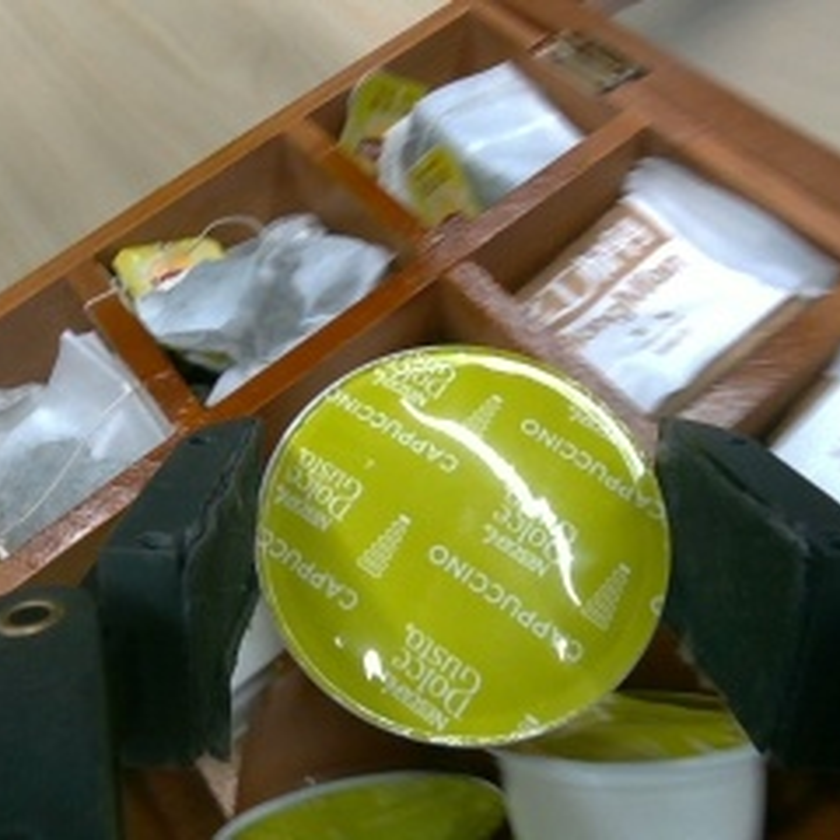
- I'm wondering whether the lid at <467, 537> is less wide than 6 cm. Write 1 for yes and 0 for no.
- 1
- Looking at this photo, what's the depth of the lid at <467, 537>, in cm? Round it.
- 8 cm
